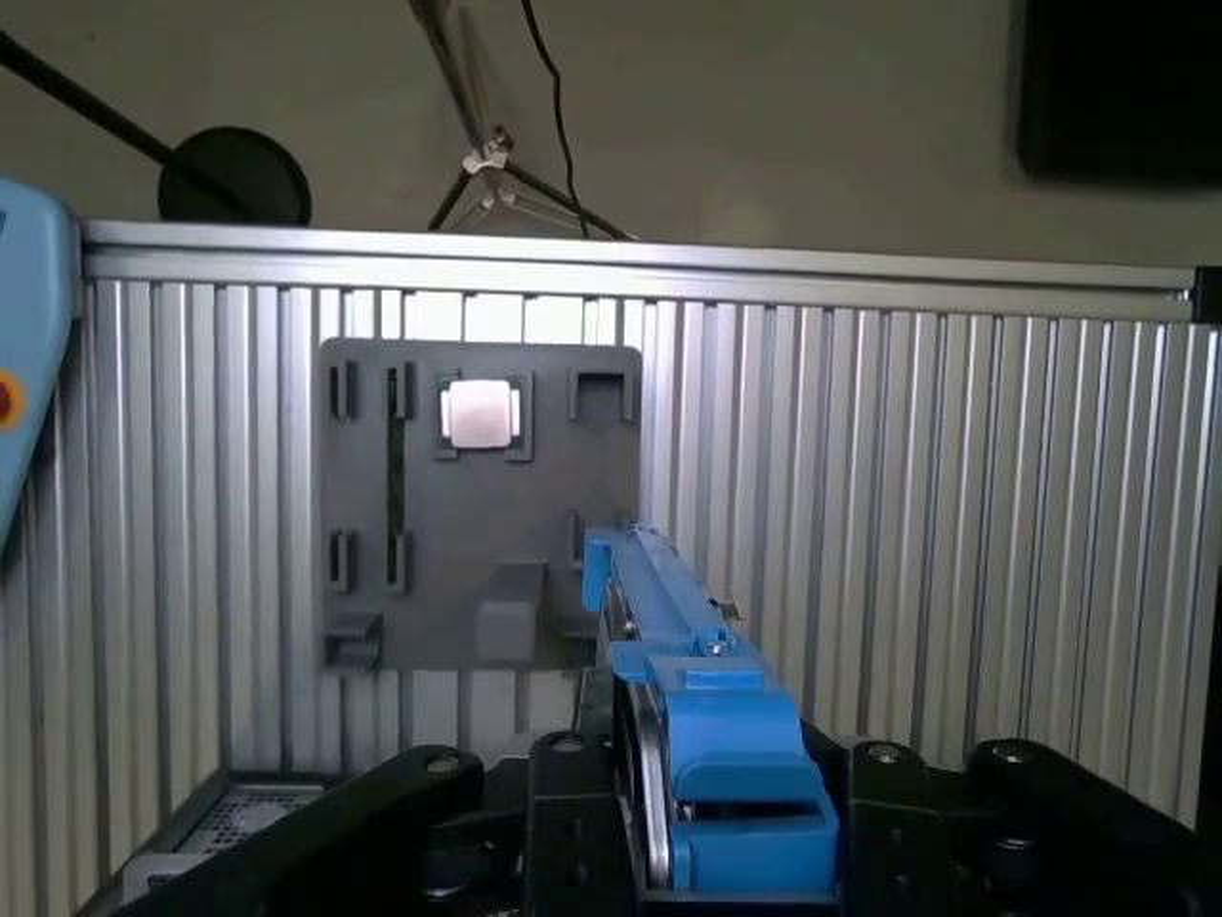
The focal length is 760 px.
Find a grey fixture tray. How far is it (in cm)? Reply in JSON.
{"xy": [472, 459], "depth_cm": 49.3}
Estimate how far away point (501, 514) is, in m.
0.496
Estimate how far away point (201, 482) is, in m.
0.488
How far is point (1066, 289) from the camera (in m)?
0.521
